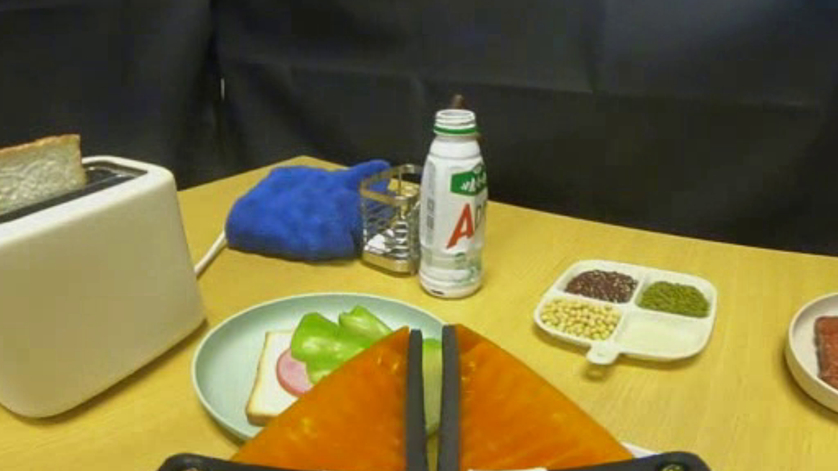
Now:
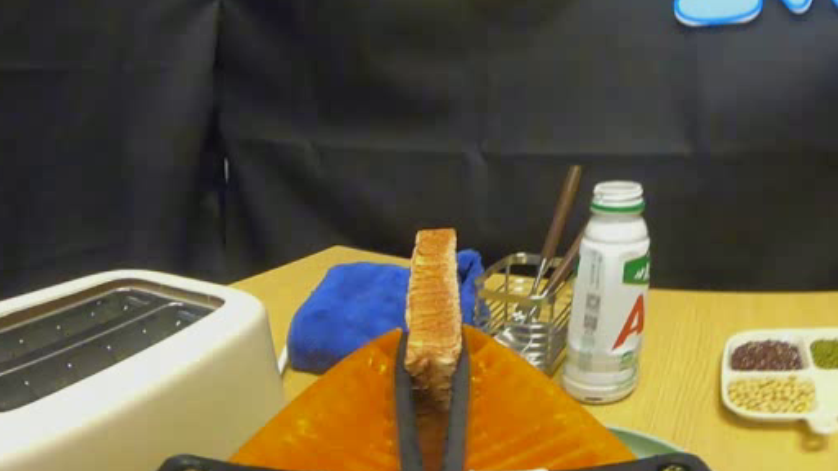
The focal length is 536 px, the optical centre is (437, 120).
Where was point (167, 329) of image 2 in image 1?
[104, 186]
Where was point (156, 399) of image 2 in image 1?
[89, 221]
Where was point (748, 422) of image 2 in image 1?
[548, 338]
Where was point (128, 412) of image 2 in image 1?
[72, 226]
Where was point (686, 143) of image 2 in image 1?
[589, 83]
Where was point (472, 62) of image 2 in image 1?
[416, 3]
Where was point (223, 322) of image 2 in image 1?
[139, 183]
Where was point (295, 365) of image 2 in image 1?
[229, 244]
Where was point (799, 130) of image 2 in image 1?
[693, 80]
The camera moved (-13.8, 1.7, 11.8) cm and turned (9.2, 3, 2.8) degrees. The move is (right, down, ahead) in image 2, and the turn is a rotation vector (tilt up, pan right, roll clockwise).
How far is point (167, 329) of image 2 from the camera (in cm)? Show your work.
In image 1: (104, 186)
Lens distortion: too large to triangulate
Depth ~ 20.3 cm
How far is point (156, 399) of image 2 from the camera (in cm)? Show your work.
In image 1: (89, 221)
Lens distortion: too large to triangulate
Depth ~ 15.2 cm
